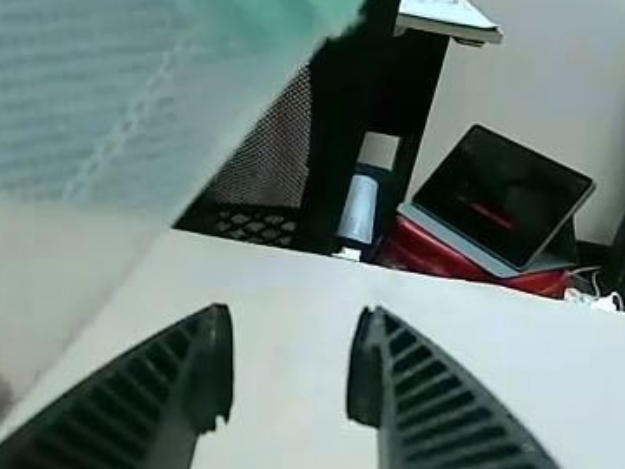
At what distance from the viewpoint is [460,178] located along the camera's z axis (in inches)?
66.04

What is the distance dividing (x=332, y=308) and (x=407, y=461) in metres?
0.332

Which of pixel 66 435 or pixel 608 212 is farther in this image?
pixel 608 212

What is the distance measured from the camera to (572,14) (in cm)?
226.9

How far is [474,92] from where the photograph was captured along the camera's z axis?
2398 mm

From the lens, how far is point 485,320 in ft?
1.545

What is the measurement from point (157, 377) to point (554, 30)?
2380 mm

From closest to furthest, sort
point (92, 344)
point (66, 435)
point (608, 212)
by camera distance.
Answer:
point (66, 435)
point (92, 344)
point (608, 212)

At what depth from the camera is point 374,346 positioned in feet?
0.438

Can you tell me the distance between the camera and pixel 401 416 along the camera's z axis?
0.389 ft

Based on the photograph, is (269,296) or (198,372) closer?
(198,372)

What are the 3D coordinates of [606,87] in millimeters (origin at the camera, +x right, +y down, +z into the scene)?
(869, -435, 2351)

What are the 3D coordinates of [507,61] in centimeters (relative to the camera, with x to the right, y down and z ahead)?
(58.1, -51.5, 234.7)

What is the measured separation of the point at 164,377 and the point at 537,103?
2.421 metres

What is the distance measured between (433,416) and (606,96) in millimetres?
2441

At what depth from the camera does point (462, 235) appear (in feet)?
5.163

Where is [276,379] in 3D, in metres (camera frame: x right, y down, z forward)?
(-0.017, 0.069, 0.374)

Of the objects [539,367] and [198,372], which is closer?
[198,372]

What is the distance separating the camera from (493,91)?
239.2 centimetres

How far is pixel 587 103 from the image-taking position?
2.378 metres

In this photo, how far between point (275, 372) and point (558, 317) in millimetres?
205

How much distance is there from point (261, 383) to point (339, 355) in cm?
5.5

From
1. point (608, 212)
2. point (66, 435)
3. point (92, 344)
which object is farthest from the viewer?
point (608, 212)
